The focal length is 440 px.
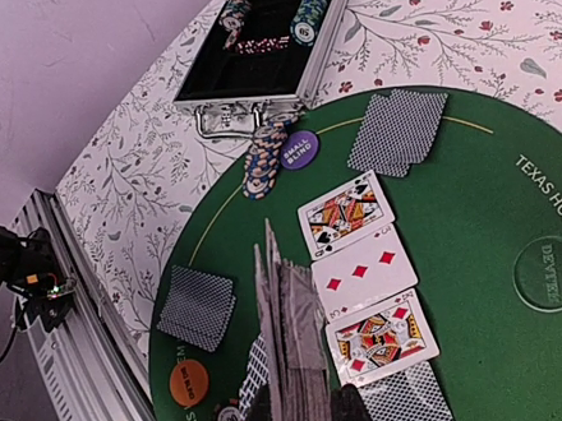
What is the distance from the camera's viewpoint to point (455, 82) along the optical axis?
0.40 metres

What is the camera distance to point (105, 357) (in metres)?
0.48

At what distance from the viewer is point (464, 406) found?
0.28m

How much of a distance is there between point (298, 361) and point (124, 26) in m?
0.77

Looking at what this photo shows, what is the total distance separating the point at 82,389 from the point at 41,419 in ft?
0.35

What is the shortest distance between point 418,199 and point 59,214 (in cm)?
57.4

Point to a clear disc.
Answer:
(551, 273)

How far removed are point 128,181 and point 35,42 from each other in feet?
1.02

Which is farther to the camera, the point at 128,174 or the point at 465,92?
the point at 128,174

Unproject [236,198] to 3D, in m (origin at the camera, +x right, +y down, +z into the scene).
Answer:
(-0.048, -0.013, 0.478)

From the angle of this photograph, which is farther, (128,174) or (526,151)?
(128,174)

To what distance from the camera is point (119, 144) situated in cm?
65.4

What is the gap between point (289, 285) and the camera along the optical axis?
3.91 inches

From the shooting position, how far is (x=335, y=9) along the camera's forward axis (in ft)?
1.63

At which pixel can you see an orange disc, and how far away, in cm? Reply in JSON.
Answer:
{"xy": [188, 382], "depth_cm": 40.7}

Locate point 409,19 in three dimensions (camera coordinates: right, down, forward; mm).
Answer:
(151, -225, 466)

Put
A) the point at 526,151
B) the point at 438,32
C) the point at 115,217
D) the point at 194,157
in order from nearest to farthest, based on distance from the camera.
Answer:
the point at 526,151 → the point at 438,32 → the point at 194,157 → the point at 115,217

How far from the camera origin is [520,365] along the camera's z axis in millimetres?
274

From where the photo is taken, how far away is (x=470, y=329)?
305 mm
